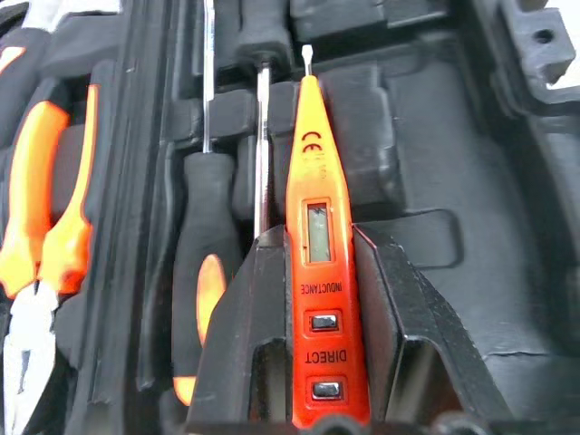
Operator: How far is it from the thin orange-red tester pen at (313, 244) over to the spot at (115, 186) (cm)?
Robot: Around 7.6 cm.
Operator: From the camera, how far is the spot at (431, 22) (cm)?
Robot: Around 12.8 cm.
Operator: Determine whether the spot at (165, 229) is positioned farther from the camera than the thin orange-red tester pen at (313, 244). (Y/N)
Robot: Y
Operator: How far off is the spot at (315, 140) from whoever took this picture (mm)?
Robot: I'd say 103 mm.
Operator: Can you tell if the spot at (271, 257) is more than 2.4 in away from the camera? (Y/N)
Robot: Y
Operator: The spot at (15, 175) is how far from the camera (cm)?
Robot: I'd estimate 14.8 cm.
